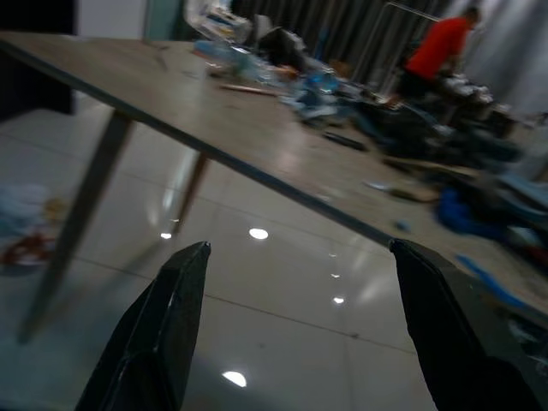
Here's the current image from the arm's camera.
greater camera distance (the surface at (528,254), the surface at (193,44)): The surface at (193,44).
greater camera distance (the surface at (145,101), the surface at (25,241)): The surface at (25,241).
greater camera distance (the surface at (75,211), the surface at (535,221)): The surface at (75,211).
